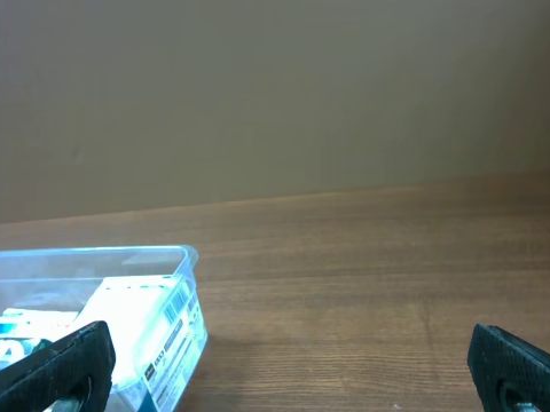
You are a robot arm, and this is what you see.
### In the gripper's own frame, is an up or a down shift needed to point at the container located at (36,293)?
down

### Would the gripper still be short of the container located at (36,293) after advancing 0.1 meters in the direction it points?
yes

